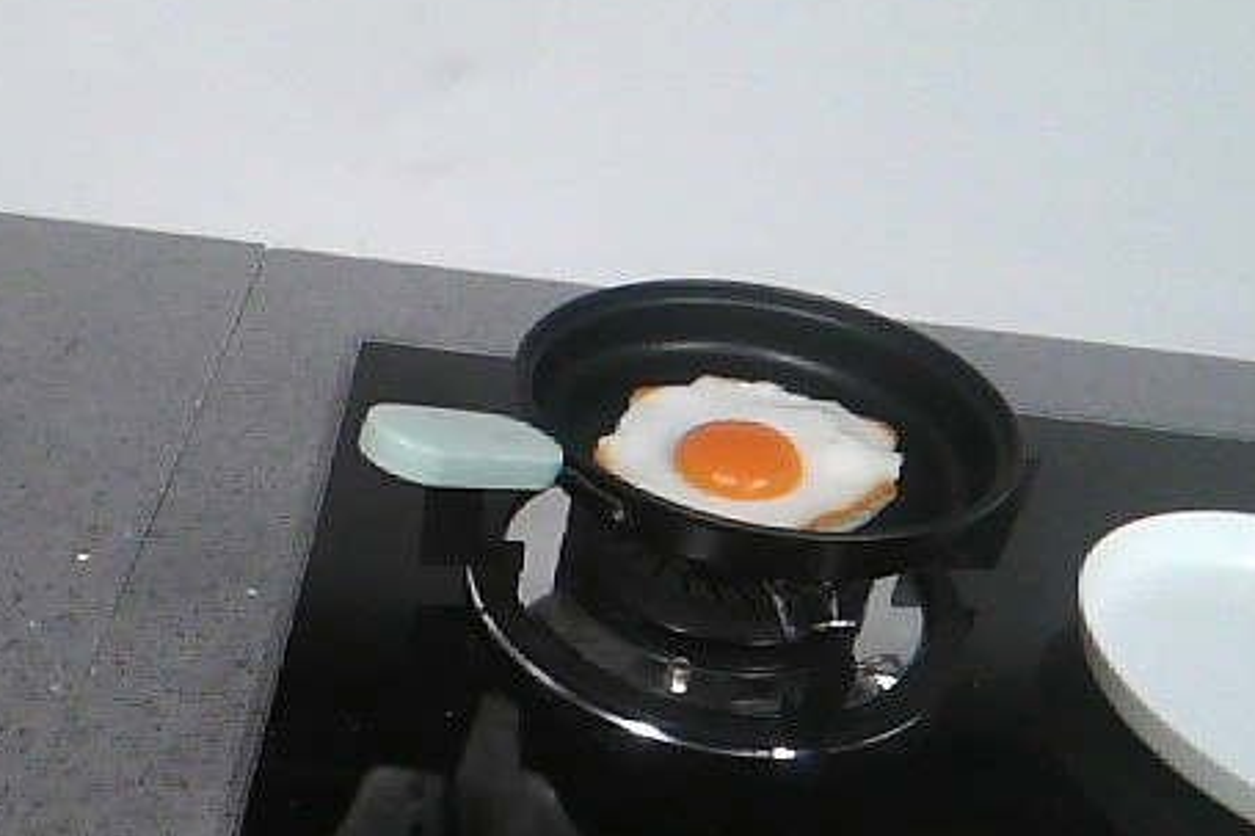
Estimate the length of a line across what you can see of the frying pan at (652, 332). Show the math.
True size: about 16.2 cm
Opposite edges: (516, 358), (1016, 507)
Size in pixels = sqrt((1016 - 516)^2 + (507 - 358)^2) = 522 px
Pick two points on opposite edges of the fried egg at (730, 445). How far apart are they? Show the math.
True size: about 9.1 cm
Opposite edges: (623, 418), (895, 487)
Size in pixels = sqrt((895 - 623)^2 + (487 - 418)^2) = 281 px
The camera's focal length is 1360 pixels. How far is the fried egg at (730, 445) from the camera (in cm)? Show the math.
Depth = focal length * true size / size in pixels = 1360 * 9.1 / 281 = 44.0 cm
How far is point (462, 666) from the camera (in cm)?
45.3
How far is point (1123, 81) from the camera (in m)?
0.63
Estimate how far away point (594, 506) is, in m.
0.41
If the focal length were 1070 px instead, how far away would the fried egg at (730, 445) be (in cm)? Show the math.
Depth = focal length * true size / size in pixels = 1070 * 9.1 / 281 = 34.7 cm
